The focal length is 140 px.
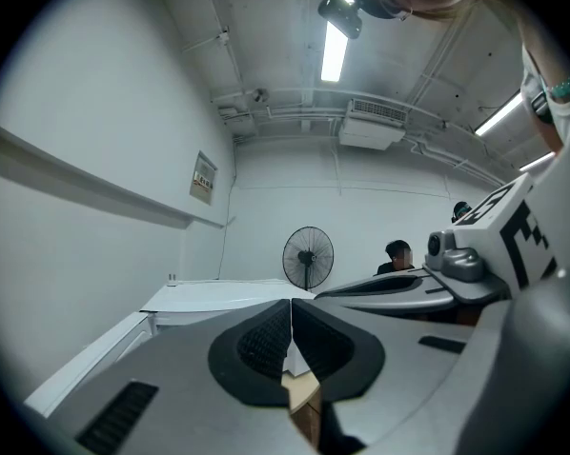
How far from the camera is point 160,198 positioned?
0.96 metres

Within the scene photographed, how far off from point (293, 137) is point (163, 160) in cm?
197.4

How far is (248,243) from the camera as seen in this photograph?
2.06 meters

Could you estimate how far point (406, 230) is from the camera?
75.33 inches

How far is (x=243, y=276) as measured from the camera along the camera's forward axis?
1.97 m

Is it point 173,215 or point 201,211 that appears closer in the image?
point 173,215

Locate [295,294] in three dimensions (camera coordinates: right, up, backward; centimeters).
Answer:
(3.2, -20.1, -40.4)

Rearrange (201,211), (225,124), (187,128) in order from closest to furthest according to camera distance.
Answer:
1. (187,128)
2. (201,211)
3. (225,124)

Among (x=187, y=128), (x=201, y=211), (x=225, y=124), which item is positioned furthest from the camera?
(x=225, y=124)

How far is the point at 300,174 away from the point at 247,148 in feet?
3.60

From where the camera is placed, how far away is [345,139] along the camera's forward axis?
6.364ft

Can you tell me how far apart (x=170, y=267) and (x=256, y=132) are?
7.559ft

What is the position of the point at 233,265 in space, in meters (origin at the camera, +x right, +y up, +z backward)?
(-0.759, -0.552, -2.004)

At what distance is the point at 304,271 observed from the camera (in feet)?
5.76

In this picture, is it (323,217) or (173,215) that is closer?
(173,215)

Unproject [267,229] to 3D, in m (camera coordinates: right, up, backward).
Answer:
(-0.257, -0.036, -2.080)

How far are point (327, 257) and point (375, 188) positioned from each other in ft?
4.67

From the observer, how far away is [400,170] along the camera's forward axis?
6.729 feet

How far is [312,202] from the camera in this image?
210.4cm

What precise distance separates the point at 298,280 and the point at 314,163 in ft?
5.92

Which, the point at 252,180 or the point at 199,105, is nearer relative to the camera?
the point at 199,105

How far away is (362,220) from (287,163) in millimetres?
1499

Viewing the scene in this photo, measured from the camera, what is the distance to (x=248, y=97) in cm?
147.8
